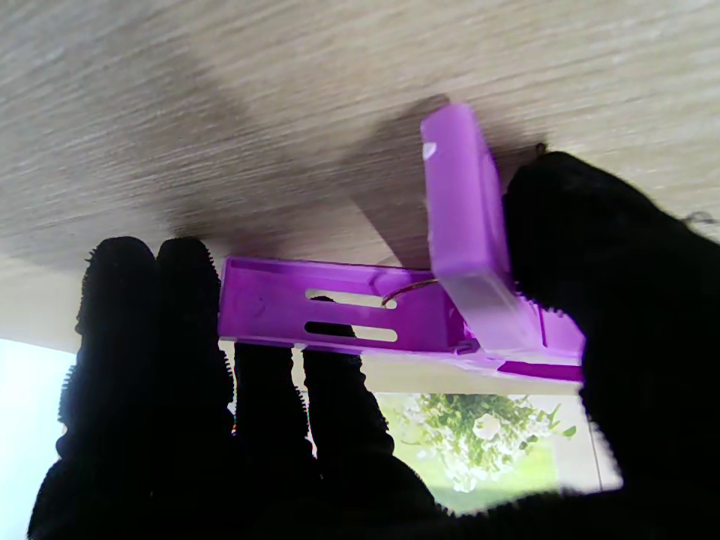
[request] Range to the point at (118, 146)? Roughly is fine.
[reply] Estimated at 8 cm.
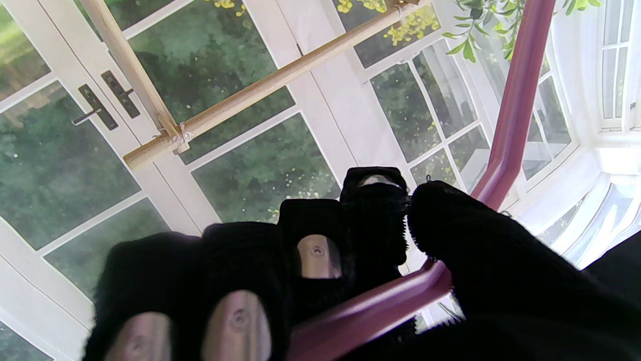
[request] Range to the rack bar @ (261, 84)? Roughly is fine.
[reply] Estimated at 26 cm.
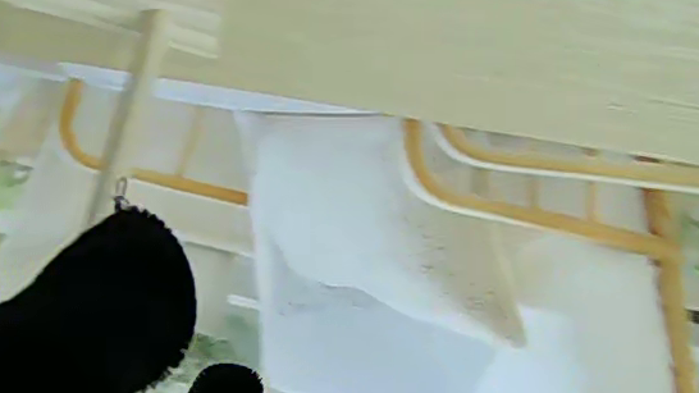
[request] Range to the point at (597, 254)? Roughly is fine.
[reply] Estimated at 53 cm.
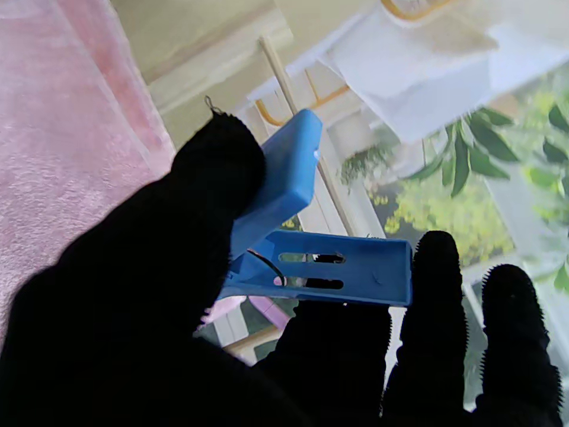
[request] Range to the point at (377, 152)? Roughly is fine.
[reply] Estimated at 53 cm.
